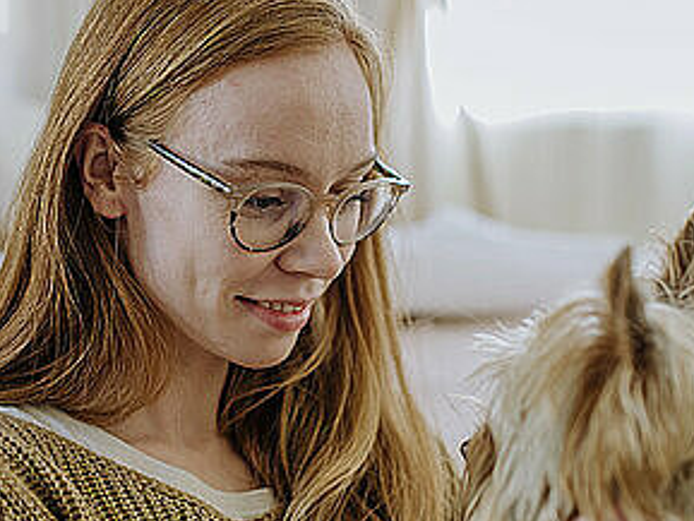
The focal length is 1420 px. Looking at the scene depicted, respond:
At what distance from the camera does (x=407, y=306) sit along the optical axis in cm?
206

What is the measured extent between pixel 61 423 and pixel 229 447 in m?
0.19

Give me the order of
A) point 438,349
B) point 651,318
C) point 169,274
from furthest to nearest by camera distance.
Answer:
point 438,349, point 169,274, point 651,318

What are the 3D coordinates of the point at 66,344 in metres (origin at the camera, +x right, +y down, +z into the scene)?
(-0.22, 0.07, 1.12)

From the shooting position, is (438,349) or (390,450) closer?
(390,450)

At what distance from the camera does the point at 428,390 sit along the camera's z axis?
1714mm

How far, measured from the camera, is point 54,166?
110 centimetres

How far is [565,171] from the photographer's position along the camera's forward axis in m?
4.92

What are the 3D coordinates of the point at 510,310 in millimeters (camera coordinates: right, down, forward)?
(267, 82, 2314)

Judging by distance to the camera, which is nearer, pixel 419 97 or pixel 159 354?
pixel 159 354

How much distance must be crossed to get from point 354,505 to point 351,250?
0.23 m

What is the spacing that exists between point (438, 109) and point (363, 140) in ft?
12.7

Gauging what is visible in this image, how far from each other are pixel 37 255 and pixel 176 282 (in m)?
0.11

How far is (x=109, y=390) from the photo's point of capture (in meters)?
1.13

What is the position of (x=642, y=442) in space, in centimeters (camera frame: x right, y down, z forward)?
(16, 10, 74)

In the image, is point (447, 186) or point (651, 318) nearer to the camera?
point (651, 318)

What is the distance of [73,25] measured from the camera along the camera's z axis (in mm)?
4045

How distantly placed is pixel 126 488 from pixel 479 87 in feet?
13.1

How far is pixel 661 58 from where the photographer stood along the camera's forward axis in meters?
4.75

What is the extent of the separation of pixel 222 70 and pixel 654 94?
12.8ft

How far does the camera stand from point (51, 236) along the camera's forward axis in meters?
1.10

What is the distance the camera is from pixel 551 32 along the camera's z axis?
4800mm

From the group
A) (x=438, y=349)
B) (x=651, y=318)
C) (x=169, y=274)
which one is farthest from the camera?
(x=438, y=349)
